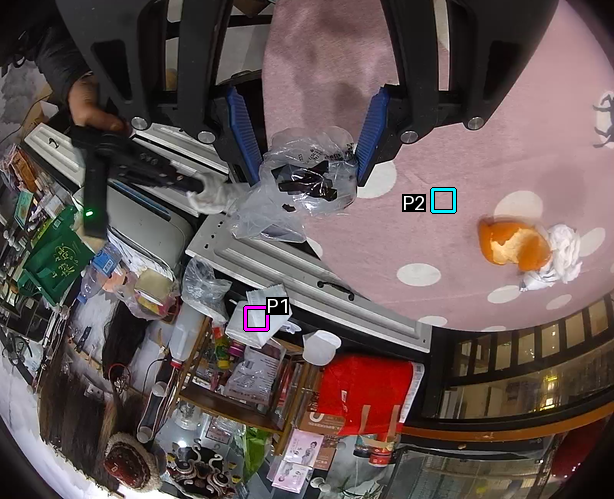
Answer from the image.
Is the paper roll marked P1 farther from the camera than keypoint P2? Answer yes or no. Yes
